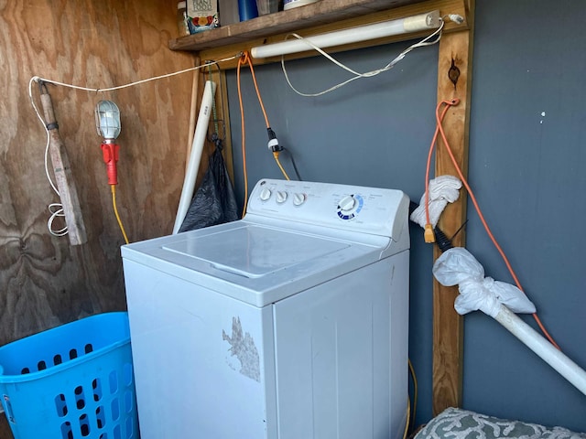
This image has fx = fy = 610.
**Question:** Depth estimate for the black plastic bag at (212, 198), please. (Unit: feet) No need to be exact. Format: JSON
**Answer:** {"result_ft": 7}

